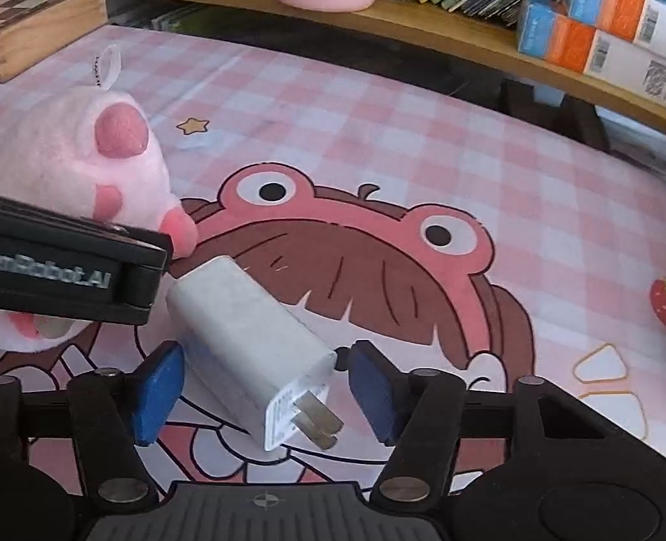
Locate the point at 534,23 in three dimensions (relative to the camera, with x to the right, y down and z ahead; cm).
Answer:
(15.6, -17.7, 30.0)

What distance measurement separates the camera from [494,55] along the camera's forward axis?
1.054 ft

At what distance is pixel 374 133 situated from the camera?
0.929 feet

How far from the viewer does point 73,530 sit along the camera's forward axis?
1.77 inches

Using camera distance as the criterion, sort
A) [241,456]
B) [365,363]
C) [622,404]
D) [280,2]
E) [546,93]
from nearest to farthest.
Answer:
[365,363], [241,456], [622,404], [280,2], [546,93]

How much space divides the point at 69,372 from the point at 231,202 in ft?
0.370

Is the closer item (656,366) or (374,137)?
(656,366)

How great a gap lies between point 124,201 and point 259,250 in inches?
2.80

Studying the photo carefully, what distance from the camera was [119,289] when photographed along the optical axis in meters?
0.126

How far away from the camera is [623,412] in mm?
171

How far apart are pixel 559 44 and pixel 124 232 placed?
1.083 feet

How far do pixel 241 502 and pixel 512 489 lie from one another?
0.120ft

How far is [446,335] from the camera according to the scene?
0.190 metres

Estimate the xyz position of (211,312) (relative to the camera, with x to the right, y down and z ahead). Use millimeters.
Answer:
(-35, 12, 135)

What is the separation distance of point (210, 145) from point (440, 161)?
0.133 meters

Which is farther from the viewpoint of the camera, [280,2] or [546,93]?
[546,93]

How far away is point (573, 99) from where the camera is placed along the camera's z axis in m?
0.497

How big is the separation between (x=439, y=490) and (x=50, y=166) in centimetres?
14.6

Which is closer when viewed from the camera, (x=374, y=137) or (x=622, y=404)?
(x=622, y=404)

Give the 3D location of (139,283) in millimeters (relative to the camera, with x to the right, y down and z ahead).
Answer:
(-55, 4, 129)

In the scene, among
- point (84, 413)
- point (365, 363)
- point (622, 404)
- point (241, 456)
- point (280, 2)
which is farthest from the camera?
point (280, 2)

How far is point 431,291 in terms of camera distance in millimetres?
204

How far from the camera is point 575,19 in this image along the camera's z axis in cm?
28.5
